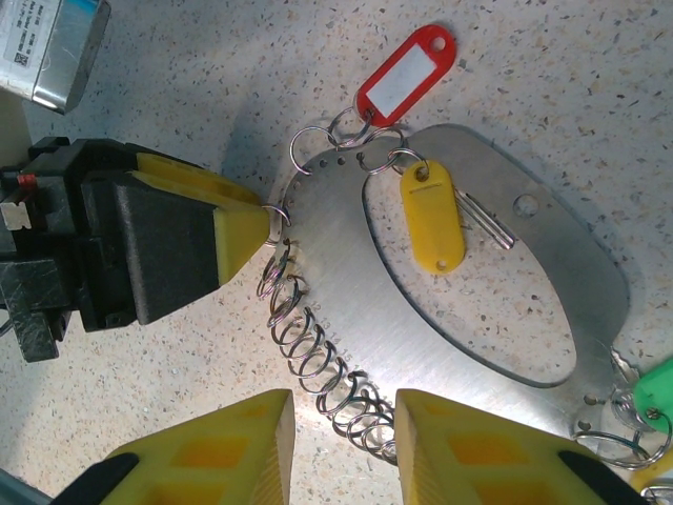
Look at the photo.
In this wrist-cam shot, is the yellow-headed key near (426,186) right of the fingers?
Yes.

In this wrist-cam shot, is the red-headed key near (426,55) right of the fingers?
Yes.

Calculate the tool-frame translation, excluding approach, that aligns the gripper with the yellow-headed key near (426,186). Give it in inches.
1.4 right, 0.9 up

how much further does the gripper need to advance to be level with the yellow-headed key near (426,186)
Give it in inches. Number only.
4.0

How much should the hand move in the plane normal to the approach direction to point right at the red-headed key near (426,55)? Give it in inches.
1.4 right, 2.8 up

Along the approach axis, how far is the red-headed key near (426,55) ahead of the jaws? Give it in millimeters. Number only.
128

